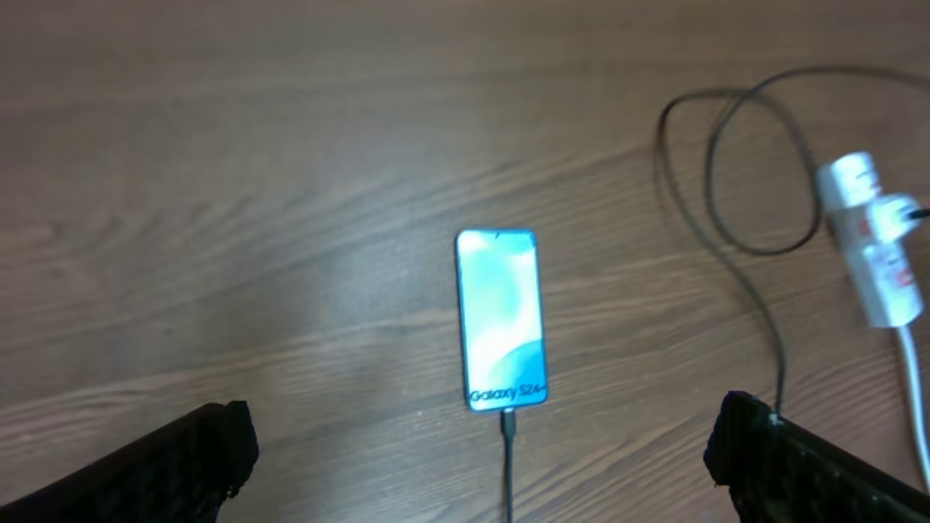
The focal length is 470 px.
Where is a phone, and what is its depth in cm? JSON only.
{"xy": [496, 252], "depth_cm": 42.6}
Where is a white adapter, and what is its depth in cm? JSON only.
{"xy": [869, 217], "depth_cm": 51.7}
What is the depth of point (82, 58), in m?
0.355
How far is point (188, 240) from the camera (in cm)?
36.2
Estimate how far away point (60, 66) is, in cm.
35.0
